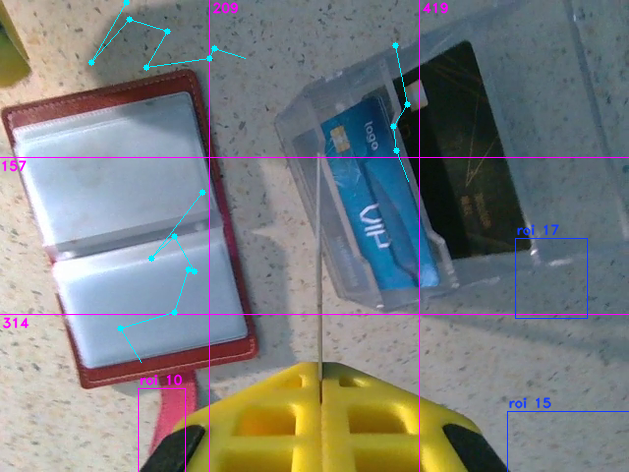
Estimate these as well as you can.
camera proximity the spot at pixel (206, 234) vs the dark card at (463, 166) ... The dark card at (463, 166)
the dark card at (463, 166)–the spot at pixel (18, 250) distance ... 9 inches
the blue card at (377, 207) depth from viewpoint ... 7 inches
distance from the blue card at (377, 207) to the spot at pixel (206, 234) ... 4 inches
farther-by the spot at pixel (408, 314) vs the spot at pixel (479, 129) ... 3 inches
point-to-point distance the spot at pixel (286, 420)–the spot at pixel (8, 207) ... 9 inches
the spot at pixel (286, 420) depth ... 3 inches
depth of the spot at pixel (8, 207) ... 8 inches
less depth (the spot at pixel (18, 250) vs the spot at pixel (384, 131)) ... The spot at pixel (384, 131)
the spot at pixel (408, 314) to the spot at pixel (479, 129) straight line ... 4 inches
